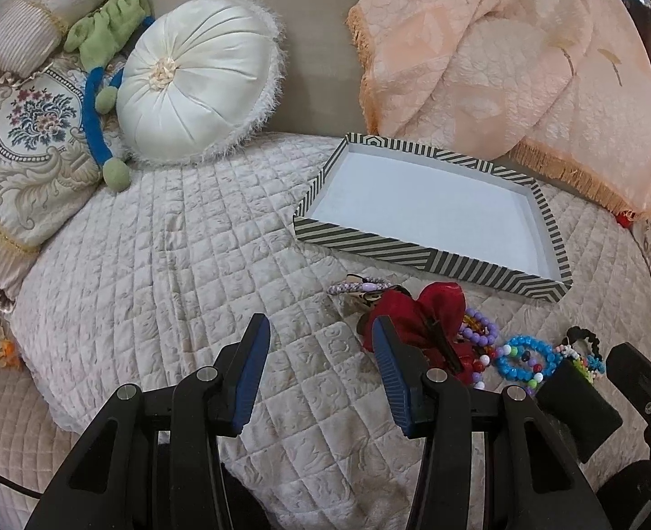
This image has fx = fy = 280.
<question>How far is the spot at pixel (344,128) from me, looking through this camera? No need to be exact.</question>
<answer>0.52 meters.</answer>
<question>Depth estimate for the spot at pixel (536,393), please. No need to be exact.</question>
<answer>0.18 meters.</answer>
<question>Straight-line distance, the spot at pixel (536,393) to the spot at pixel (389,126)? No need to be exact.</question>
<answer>0.46 meters.</answer>
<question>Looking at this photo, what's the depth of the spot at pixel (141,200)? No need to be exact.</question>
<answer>0.39 meters.</answer>
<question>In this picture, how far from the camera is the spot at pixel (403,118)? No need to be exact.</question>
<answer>0.43 meters.</answer>
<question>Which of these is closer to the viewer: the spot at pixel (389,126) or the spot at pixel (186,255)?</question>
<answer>The spot at pixel (186,255).</answer>
